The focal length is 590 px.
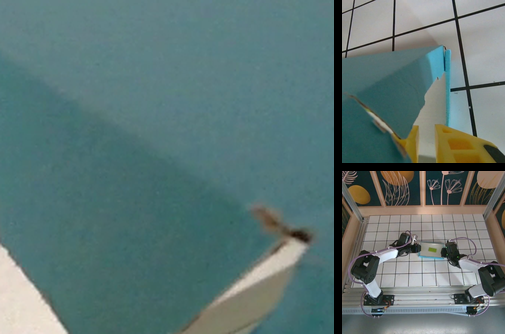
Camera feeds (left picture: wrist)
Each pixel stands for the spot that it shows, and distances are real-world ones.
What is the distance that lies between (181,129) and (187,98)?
1.1cm

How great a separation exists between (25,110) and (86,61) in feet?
0.04

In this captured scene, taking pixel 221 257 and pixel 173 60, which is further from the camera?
pixel 173 60

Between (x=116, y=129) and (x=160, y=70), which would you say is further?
(x=160, y=70)

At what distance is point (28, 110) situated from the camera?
0.08 meters

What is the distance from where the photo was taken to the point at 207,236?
62 millimetres

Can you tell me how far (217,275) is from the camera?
0.201 ft

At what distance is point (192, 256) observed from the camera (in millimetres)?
64

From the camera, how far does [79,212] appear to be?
0.08 meters

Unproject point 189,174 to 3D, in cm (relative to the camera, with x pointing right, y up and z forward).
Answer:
(0.2, -0.1, 6.3)

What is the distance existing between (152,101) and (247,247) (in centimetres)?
2.7

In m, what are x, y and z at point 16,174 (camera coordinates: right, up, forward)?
(-0.023, -0.001, 0.086)

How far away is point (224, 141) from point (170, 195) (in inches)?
0.41

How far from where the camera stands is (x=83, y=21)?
108 millimetres

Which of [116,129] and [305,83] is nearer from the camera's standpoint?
[116,129]

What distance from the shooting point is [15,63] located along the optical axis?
83mm

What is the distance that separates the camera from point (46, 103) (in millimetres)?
78

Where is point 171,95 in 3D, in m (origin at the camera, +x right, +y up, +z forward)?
(0.000, 0.010, 0.081)

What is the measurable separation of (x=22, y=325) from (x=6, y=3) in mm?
100

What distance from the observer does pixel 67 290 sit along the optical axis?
8.1 cm

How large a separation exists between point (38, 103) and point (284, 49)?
5.3 cm
